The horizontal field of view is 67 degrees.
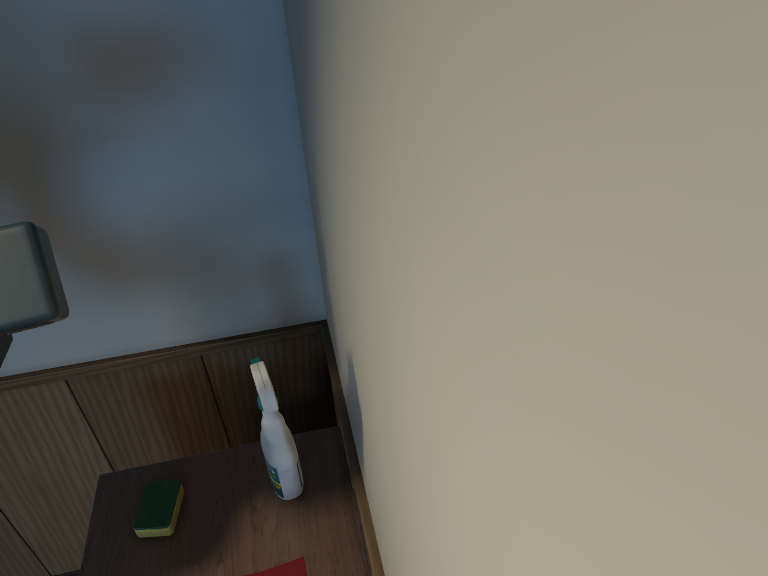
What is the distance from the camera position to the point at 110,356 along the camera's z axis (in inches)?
53.48

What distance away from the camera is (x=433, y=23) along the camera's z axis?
0.197 metres

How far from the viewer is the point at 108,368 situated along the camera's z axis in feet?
4.445

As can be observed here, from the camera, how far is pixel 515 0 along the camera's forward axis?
0.441 feet

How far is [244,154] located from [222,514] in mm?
680

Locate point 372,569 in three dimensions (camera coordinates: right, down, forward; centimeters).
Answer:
(-1.8, 44.9, 93.2)

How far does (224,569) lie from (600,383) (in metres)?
1.020

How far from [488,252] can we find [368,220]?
0.255 m

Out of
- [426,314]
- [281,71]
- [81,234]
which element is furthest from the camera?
[81,234]

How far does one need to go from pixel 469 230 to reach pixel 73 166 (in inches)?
43.32

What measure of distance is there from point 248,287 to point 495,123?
1.221 metres

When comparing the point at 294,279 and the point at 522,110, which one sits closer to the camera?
the point at 522,110

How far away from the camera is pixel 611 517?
13.1cm

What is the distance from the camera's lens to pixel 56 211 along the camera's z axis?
3.717 ft

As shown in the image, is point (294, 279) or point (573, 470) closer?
point (573, 470)

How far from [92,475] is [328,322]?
789mm

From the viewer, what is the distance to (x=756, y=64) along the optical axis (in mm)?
72

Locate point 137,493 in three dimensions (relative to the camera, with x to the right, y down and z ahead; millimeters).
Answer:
(-468, 390, 1110)

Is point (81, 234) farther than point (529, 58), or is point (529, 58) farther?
point (81, 234)

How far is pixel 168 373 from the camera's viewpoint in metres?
1.410

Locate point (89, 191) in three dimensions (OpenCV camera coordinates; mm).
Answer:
(-566, -185, 1124)

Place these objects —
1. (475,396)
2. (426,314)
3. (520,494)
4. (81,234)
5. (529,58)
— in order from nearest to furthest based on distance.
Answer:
(529,58) < (520,494) < (475,396) < (426,314) < (81,234)

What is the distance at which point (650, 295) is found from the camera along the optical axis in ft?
0.335
